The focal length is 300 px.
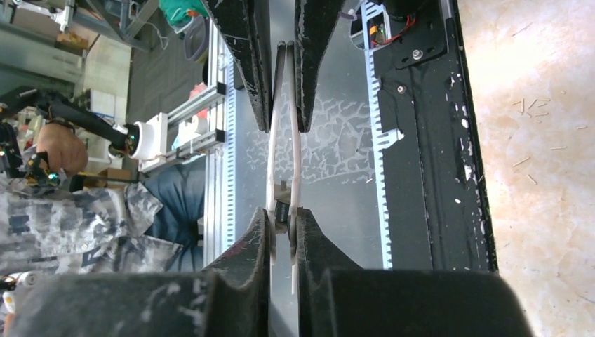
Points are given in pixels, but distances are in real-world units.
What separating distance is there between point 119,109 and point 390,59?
13.583ft

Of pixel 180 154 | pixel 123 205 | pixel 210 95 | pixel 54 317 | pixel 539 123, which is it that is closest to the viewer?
pixel 54 317

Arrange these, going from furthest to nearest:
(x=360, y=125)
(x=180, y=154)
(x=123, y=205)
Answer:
(x=123, y=205) > (x=180, y=154) > (x=360, y=125)

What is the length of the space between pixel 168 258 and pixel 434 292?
1.071 m

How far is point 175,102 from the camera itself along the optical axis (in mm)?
2669

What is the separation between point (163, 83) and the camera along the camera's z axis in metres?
2.931

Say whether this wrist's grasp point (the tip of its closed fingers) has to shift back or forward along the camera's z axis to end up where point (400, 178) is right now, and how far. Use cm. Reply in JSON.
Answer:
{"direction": "forward", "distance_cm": 26.3}

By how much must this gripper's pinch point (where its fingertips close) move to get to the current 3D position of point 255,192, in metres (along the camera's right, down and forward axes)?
(-0.083, 0.025, 0.471)

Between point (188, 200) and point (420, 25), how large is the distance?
852 millimetres

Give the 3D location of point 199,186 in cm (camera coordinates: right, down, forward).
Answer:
(-31.6, 5.1, 97.8)

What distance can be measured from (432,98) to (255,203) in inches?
14.90

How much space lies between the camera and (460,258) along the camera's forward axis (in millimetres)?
354

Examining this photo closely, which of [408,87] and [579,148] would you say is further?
[408,87]

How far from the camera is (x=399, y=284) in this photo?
3.3cm

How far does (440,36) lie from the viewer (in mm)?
395

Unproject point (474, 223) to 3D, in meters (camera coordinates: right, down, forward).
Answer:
(0.205, 0.061, 0.349)

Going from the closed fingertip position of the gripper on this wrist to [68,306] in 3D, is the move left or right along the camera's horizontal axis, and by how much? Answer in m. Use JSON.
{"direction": "left", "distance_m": 0.020}

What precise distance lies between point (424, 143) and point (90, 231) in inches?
39.27

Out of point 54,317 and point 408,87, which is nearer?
point 54,317

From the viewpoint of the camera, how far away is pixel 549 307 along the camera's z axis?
297 mm

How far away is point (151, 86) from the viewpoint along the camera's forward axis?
3171 millimetres

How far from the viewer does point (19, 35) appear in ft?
12.380

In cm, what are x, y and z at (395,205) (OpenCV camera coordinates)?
(13.3, 4.7, 41.4)

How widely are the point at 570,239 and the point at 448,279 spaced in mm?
363

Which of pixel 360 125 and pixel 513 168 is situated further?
pixel 360 125

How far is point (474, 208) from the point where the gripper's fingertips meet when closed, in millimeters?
292

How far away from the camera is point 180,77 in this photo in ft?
8.736
